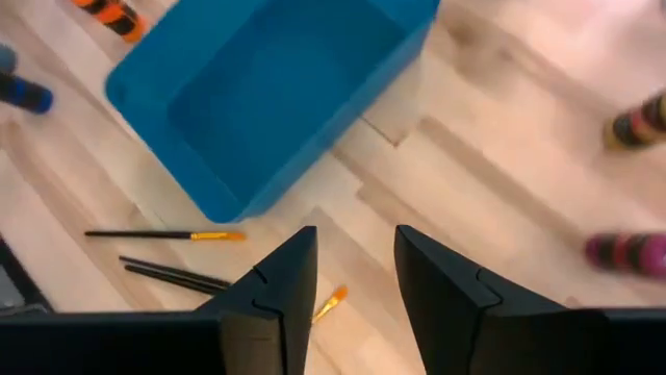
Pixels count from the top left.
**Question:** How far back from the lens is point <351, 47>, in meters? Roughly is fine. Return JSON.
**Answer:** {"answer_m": 0.33}

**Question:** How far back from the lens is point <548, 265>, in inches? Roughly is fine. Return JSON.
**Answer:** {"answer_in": 11}

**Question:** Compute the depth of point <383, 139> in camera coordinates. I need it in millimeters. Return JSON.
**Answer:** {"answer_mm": 313}

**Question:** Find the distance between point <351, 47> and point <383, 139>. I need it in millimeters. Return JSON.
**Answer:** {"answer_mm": 98}

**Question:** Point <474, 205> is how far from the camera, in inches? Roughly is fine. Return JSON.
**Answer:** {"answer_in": 11}

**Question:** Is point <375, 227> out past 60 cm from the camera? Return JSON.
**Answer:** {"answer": false}

